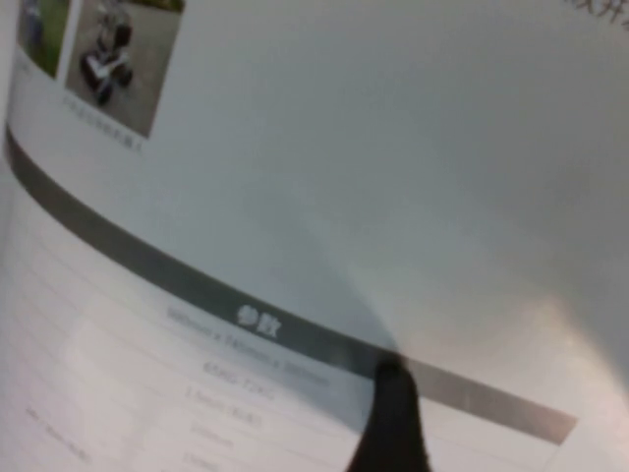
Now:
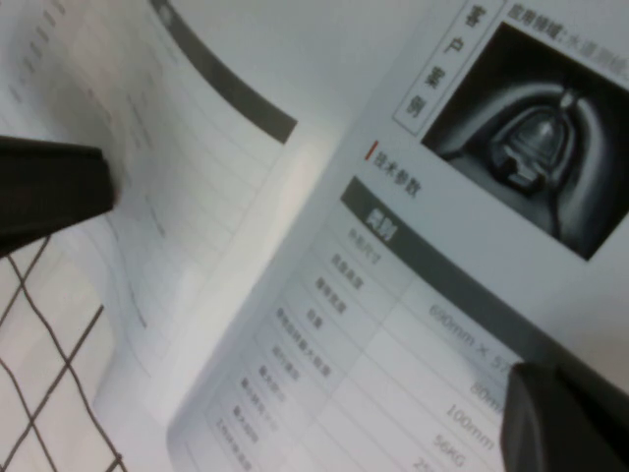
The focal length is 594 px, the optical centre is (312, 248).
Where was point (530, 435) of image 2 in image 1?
on the gripper
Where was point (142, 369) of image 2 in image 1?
out of view
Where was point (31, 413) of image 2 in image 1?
out of view
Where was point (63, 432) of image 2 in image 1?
out of view
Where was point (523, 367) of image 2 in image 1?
on the gripper
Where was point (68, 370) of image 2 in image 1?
out of view
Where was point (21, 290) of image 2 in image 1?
out of view
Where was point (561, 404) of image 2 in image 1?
on the gripper
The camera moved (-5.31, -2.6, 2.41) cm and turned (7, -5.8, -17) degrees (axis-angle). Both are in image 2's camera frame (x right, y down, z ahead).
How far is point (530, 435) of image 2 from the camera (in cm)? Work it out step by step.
Same point in image 1: it moves with the camera, so can't triangulate
Depth by eye ~ 9.7 cm
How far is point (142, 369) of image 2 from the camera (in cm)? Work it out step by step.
Same point in image 1: out of view, so can't triangulate
Depth by eye ~ 22.3 cm
